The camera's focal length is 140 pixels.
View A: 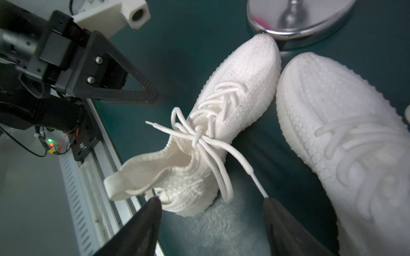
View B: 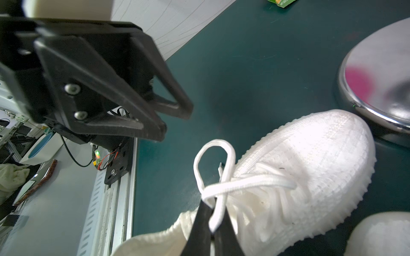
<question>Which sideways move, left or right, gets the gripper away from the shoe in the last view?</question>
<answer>left</answer>
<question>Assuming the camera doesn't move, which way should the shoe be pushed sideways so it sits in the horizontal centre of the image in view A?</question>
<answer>left</answer>
